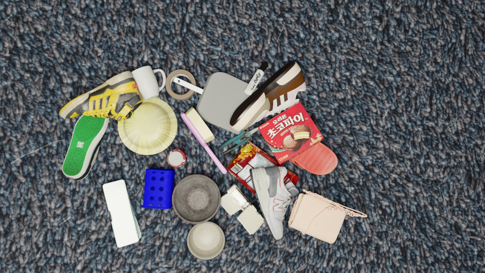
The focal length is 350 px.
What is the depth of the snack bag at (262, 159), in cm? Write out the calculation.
Endpoints: (243, 145), (295, 183)
Actual size ≈ 20.1 cm
Apparent size = sqrt((295 - 243)^2 + (183 - 145)^2) = 64 px
Depth = focal length * actual size / apparent size = 350 * 20.1 / 64 = 109.9 cm
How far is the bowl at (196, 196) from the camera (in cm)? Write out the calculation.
Endpoints: (196, 174), (196, 223)
Actual size ≈ 15.2 cm
Apparent size = 223 - 174 = 49 px
Depth = focal length * actual size / apparent size = 350 * 15.2 / 49 = 108.6 cm
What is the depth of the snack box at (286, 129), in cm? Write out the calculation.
Endpoints: (268, 146), (312, 119)
Actual size ≈ 15.6 cm
Apparent size = sqrt((312 - 268)^2 + (146 - 119)^2) = 52 px
Depth = focal length * actual size / apparent size = 350 * 15.6 / 52 = 105.0 cm
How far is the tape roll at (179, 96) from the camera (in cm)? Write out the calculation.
Endpoints: (180, 69), (180, 100)
Actual size ≈ 9.8 cm
Apparent size = 100 - 69 = 31 px
Depth = focal length * actual size / apparent size = 350 * 9.8 / 31 = 110.6 cm
